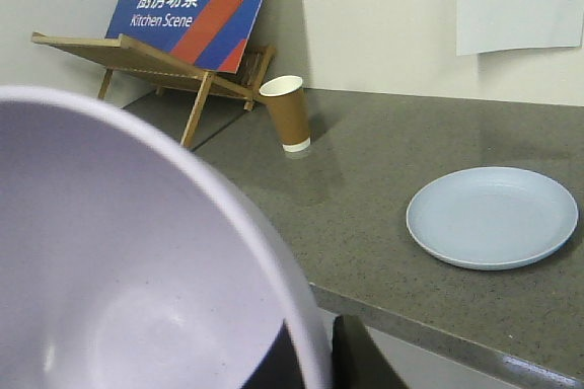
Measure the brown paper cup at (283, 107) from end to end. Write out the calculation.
Physical size ≈ 15.0 cm
Edges: (279, 77), (290, 151)
Size in pixels = √((290 − 279)² + (151 − 77)²) = 75 px
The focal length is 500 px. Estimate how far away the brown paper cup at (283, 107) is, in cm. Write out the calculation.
Distance = focal length × physical size / size in pixels = 500 × 15.0 / 75 = 100.0 cm
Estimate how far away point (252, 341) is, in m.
0.149
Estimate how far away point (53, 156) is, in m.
0.132
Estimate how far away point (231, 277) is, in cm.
14.7
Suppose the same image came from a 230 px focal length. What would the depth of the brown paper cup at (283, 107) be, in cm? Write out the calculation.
Distance = focal length × physical size / size in pixels = 230 × 15.0 / 75 = 46.0 cm
